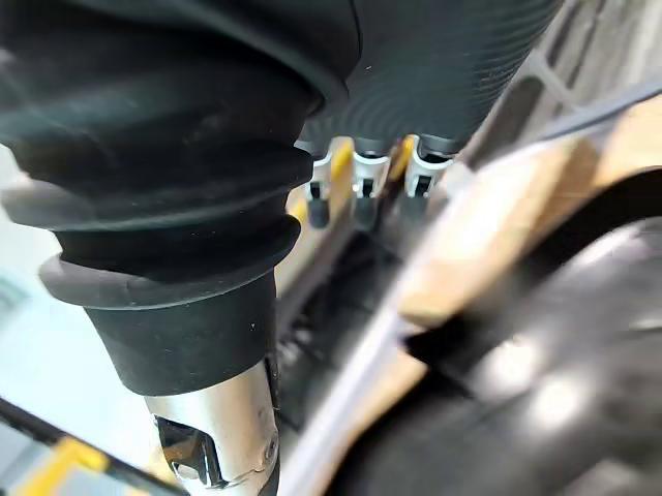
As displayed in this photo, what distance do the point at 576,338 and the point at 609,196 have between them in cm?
9.3

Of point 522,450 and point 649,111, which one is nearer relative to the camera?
point 522,450

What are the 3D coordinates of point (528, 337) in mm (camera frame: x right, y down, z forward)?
(118, 44, 180)

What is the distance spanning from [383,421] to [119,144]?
25.5 cm

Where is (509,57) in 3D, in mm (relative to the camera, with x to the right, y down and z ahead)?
(39, -43, 66)

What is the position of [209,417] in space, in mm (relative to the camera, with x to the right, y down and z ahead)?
(-27, 37, 74)

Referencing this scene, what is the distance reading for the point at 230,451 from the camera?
80 millimetres

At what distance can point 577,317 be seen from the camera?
16.1 cm

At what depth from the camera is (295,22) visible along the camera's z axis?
0.047 metres

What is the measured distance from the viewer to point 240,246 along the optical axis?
6.1 cm

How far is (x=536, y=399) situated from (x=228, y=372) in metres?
0.157

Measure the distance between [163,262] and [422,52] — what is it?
0.207 feet

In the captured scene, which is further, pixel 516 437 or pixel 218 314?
pixel 516 437

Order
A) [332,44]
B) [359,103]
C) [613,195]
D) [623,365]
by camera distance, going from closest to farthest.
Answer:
1. [332,44]
2. [359,103]
3. [623,365]
4. [613,195]

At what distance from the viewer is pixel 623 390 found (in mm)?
126

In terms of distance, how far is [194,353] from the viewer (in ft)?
0.220

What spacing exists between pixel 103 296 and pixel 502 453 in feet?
0.587

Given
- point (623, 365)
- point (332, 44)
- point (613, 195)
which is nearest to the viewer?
point (332, 44)

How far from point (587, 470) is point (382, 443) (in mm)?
135

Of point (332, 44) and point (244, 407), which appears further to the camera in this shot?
point (244, 407)

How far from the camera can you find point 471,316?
22.7 cm

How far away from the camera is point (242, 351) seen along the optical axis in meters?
0.072

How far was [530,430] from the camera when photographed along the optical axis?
0.147 m
